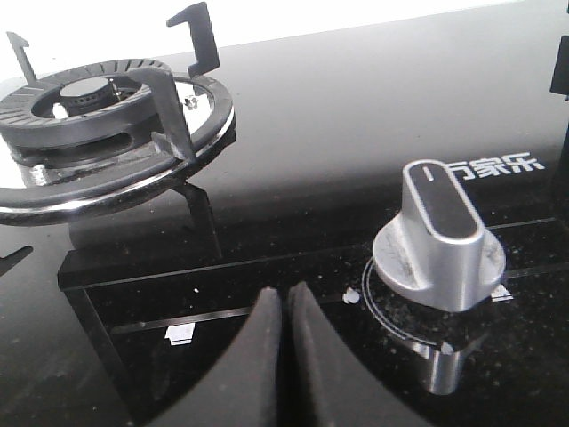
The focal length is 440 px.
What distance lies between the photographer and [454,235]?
137mm

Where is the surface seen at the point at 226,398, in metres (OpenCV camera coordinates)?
(-0.009, 0.030, 0.065)

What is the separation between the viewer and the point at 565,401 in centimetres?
13.4

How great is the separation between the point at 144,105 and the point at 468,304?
24.7 cm

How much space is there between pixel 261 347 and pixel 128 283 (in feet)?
0.485

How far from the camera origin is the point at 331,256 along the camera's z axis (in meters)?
0.201

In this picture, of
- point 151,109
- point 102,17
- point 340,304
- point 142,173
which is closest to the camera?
point 340,304

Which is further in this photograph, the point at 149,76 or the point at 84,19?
the point at 84,19

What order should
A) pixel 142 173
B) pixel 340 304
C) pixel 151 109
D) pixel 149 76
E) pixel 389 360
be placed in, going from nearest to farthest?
1. pixel 389 360
2. pixel 340 304
3. pixel 149 76
4. pixel 142 173
5. pixel 151 109

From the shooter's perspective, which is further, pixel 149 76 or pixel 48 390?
pixel 149 76

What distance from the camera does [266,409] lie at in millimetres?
63

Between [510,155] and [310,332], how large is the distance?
223 millimetres

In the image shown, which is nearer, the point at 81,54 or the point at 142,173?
the point at 142,173

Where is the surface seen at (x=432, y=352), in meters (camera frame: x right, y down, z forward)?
(0.051, 0.054, 0.151)

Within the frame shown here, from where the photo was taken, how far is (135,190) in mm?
271

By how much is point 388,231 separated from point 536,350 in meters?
0.063

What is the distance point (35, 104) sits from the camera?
342mm

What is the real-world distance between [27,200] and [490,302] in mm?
259

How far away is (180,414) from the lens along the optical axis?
0.062m

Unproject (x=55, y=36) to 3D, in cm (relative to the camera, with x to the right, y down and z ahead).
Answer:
(-30.2, -20.9, 58.2)

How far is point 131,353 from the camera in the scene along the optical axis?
0.170 meters

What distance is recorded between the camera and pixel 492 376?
0.143m
